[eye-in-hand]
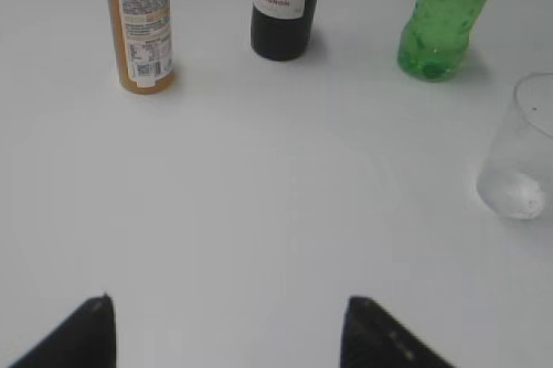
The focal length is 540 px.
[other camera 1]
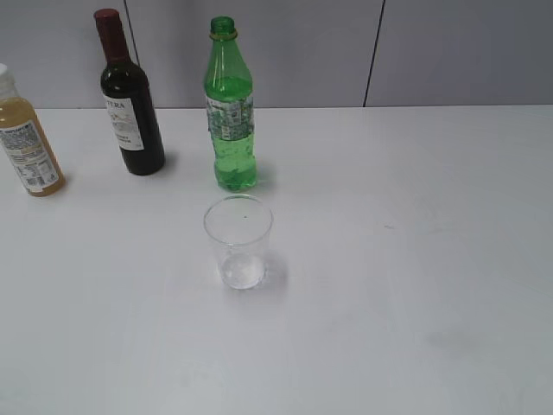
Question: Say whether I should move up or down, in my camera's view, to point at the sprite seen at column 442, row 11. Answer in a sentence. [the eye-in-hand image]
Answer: Go up to aim at the sprite seen at column 442, row 11.

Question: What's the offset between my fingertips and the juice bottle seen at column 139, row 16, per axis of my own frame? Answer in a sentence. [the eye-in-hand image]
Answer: Head 6.8 cm to the left, 5.3 cm up and 36.4 cm forward.

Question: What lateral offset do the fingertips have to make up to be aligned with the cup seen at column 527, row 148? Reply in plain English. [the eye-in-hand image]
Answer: 21.1 cm to the right to line up with the cup seen at column 527, row 148.

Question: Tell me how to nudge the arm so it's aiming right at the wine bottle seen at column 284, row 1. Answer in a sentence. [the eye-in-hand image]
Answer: Shift 5.5 cm to the right and 6.4 cm up.

